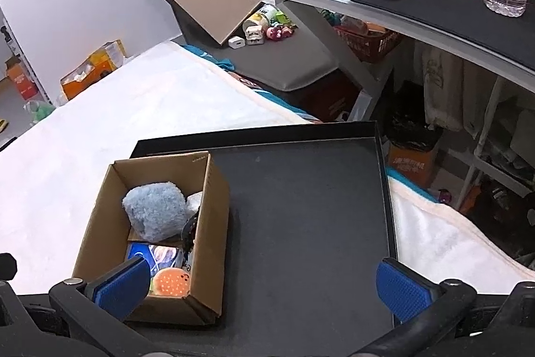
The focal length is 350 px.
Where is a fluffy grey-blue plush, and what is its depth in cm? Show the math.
Pixel: (156, 207)
Edges: (146, 184), (168, 237)
Size in pixels = sqrt((168 - 146)^2 + (237 - 184)^2) = 57 px
True size: about 7.2 cm
Distance = focal length * true size / size in pixels = 350 * 7.2 / 57 = 44.2 cm
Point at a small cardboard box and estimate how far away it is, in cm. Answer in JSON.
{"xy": [193, 173], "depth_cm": 45.7}
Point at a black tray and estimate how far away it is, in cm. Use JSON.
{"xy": [312, 231], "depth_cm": 44.4}
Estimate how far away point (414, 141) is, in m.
0.797
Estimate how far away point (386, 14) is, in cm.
36.4
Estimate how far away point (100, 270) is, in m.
0.395
